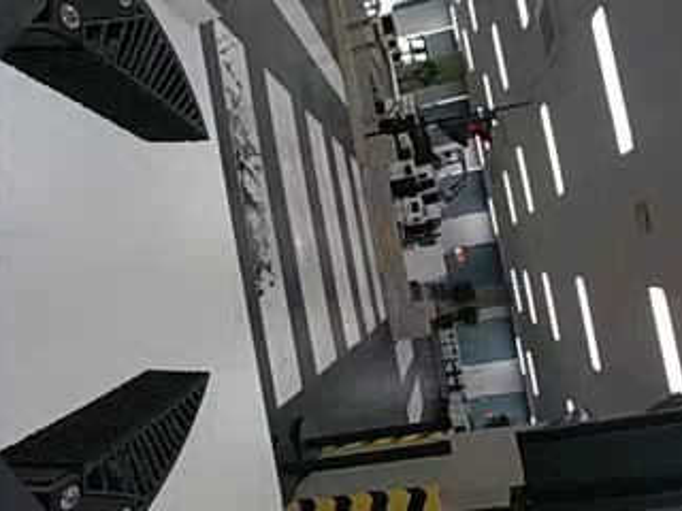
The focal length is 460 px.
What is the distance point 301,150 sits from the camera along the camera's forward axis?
3936 mm

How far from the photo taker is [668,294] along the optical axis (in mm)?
3518

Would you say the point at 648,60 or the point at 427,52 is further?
the point at 427,52

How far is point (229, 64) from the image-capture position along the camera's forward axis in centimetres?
279.3

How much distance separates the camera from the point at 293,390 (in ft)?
9.225

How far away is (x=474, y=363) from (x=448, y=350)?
840mm

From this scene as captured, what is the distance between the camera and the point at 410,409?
23.086 ft

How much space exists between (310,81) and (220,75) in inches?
87.50

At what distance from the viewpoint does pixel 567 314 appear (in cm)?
704.1

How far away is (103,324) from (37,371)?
7.8 centimetres

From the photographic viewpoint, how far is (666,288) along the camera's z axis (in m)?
3.527

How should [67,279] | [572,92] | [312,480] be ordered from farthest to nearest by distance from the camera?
[572,92], [312,480], [67,279]

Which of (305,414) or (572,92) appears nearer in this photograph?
(305,414)

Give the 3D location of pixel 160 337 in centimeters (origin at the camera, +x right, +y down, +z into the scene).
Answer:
(-19.4, 8.9, 51.5)

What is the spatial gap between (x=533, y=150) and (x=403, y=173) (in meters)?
2.775

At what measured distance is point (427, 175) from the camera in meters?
9.880

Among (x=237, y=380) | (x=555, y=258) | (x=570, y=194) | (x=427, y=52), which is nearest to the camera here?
(x=237, y=380)

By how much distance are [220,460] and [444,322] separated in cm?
1369.8

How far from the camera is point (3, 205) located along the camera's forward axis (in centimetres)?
36.9

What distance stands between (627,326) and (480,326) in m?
9.226

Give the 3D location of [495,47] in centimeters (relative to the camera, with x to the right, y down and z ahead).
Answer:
(297.4, -399.8, 866.1)

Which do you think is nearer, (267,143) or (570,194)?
(267,143)

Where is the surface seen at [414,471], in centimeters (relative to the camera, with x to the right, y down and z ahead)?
(40.5, 118.4, 250.5)
